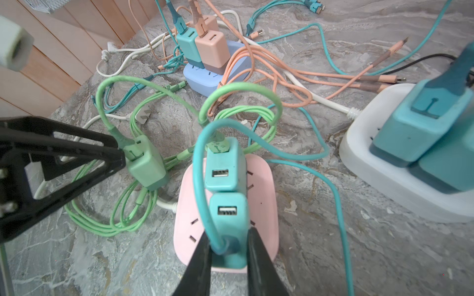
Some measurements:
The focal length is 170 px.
<question>Would a block dropped immediately to the image-left of the teal plug near 417,131 crowd the space between the teal plug near 417,131 and the mint green plug near 145,163?
a: no
b: yes</question>
<answer>b</answer>
<question>Seen from the camera, which direction should I sweep my arm to get from the teal plug near 417,131 over to the mint green plug near 145,163: left or right?
a: left
b: right</question>
<answer>a</answer>
